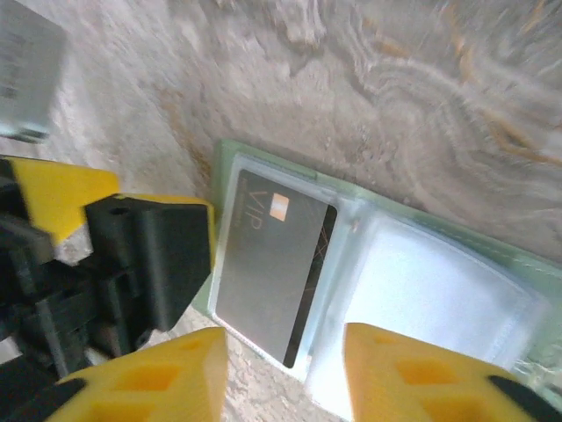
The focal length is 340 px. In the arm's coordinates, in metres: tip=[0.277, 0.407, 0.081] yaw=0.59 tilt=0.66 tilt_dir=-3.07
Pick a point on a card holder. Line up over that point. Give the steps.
Card holder: at (439, 290)
Where the gripper would land: (369, 276)
Error right in the image ≈ 0.028 m
Error up in the image ≈ -0.001 m
Image right, in the arm's axes = (cos(yaw), sin(yaw)) = (cos(0.59), sin(0.59)) = (0.831, 0.556)
Image up, in the arm's axes = (-sin(yaw), cos(yaw)) = (-0.556, 0.831)
Move = error right × image right + error up × image up = 0.028 × (0.831, 0.556) + (-0.001) × (-0.556, 0.831) = (0.024, 0.015) m
Goal = tip + move = (0.277, 0.407) + (0.024, 0.015) = (0.301, 0.422) m
Distance to move = √(0.024² + 0.015²) = 0.028 m
Lined up to begin with (within 0.02 m)? 0.028 ≥ 0.02, so no
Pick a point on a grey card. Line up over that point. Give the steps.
Grey card: at (267, 264)
Where the gripper would land: (369, 276)
Error right in the image ≈ -0.048 m
Error up in the image ≈ 0.000 m
Image right, in the arm's axes = (cos(yaw), sin(yaw)) = (cos(0.59), sin(0.59)) = (0.831, 0.556)
Image up, in the arm's axes = (-sin(yaw), cos(yaw)) = (-0.556, 0.831)
Move = error right × image right + error up × image up = -0.048 × (0.831, 0.556) + 0.000 × (-0.556, 0.831) = (-0.040, -0.027) m
Goal = tip + move = (0.277, 0.407) + (-0.040, -0.027) = (0.237, 0.380) m
Distance to move = √((-0.040)² + (-0.027)²) = 0.048 m
Lined up to begin with (within 0.02 m)? 0.048 ≥ 0.02, so no
